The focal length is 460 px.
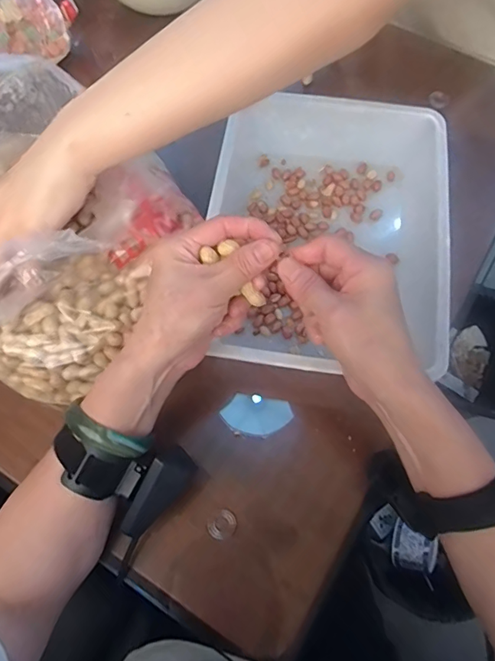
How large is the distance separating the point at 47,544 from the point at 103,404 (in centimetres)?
10.7

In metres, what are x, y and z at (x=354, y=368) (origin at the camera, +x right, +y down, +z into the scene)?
(0.066, 0.024, 0.284)

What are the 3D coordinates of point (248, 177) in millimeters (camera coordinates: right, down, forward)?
(1, -174, 517)

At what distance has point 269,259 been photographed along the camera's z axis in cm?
30.9

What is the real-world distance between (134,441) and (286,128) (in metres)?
0.36

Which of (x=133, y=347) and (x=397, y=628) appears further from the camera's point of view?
(x=397, y=628)

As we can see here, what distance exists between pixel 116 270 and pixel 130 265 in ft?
0.04

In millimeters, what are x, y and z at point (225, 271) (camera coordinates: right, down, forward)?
(-15, -40, 308)

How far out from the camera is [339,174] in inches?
19.51

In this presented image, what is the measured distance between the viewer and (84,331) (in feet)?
1.22

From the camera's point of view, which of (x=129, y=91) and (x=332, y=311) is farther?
(x=129, y=91)

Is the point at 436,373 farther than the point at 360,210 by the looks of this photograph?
No

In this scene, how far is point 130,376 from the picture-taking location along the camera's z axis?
0.31 metres

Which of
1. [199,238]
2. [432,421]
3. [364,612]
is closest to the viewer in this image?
[432,421]

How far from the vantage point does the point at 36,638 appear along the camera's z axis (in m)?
0.33

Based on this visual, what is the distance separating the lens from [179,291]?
305 mm

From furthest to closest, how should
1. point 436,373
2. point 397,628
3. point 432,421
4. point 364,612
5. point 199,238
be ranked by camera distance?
point 397,628 > point 364,612 > point 436,373 > point 199,238 > point 432,421

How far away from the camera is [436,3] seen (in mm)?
642

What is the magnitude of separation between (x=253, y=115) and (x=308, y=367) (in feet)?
0.92

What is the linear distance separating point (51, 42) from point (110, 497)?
517 millimetres

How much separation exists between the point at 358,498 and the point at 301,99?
0.39 metres

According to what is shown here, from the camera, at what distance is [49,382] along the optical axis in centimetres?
38.2

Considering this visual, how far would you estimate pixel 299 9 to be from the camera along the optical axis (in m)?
0.30
